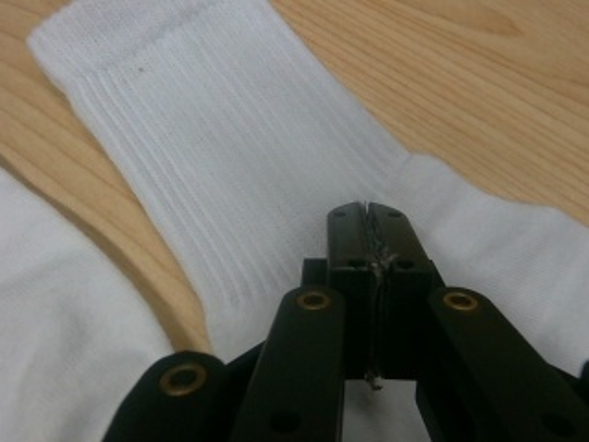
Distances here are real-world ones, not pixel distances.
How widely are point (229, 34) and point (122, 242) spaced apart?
77 millimetres

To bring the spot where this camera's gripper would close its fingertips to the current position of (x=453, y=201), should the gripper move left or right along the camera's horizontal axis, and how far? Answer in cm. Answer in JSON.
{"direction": "right", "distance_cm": 3.1}

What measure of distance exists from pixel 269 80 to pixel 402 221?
0.231 feet

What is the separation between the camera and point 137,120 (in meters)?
0.13

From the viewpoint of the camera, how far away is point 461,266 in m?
0.11

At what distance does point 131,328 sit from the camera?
0.356 feet

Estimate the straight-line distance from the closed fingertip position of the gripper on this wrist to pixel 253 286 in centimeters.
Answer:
3.1

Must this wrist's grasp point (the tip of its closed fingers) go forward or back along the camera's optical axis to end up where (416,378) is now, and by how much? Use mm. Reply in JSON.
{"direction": "back", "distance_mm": 35}

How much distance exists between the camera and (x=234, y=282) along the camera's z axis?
0.368 ft

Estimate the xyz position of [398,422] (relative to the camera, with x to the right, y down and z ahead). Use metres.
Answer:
(0.022, 0.043, 0.084)

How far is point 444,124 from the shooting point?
0.412 feet

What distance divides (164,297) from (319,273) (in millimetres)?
50

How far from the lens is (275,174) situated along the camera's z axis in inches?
4.79

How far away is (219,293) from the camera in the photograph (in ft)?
0.36

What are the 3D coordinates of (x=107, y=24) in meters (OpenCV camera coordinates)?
(-0.062, -0.066, 0.138)

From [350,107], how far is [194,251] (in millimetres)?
66

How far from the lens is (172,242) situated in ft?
0.38

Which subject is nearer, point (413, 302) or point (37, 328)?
point (413, 302)

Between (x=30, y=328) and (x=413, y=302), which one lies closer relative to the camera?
(x=413, y=302)

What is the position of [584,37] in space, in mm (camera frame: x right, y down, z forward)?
(104, -66, 135)

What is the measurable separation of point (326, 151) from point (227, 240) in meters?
0.04

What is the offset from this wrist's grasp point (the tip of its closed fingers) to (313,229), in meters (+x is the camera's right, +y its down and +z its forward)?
(-0.011, -0.004, 0.001)

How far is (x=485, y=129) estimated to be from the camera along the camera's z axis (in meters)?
0.12

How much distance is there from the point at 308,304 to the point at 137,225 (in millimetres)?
67

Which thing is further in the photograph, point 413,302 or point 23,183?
point 23,183
